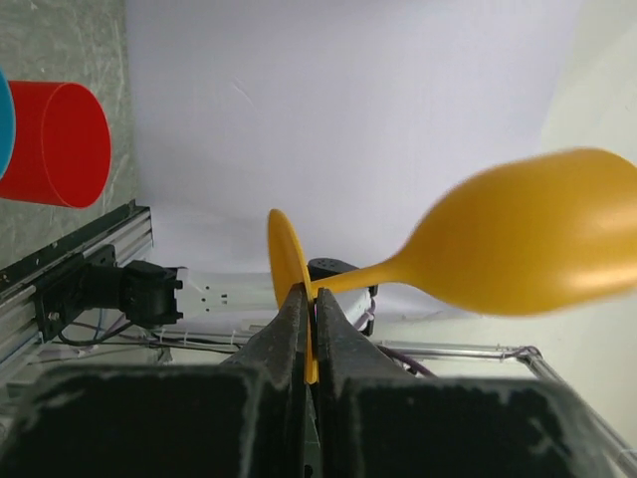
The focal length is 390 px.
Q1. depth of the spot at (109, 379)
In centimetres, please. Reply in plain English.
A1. From the look of it, the spot at (109, 379) is 3.4 centimeters from the camera.

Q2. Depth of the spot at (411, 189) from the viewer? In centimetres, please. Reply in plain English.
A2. The spot at (411, 189) appears at a camera distance of 85.5 centimeters.

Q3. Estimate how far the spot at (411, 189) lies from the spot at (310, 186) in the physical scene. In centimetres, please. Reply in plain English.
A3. The distance separating the spot at (310, 186) and the spot at (411, 189) is roughly 22.3 centimeters.

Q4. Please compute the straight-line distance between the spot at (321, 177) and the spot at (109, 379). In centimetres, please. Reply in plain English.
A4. In the real scene, the spot at (321, 177) and the spot at (109, 379) are separated by 81.2 centimeters, point to point.

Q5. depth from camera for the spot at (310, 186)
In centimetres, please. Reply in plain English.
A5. The depth of the spot at (310, 186) is 83.7 centimeters.

